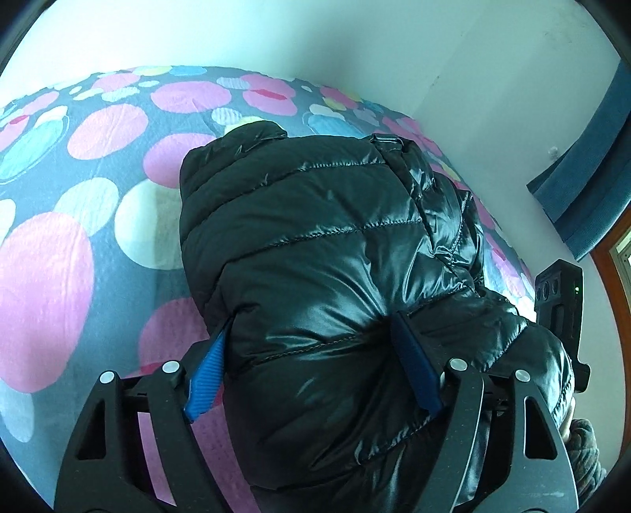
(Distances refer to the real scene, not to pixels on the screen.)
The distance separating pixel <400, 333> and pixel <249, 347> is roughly 6.7 centimeters.
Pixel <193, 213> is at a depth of 13.9 centimeters.
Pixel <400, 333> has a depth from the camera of 10.2 centimeters.
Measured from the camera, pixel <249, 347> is 9.6 centimeters away.
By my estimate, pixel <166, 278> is 16.6 centimeters from the camera.
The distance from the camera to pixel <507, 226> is 60.3 centimeters.
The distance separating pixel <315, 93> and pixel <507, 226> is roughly 70.3 centimeters.
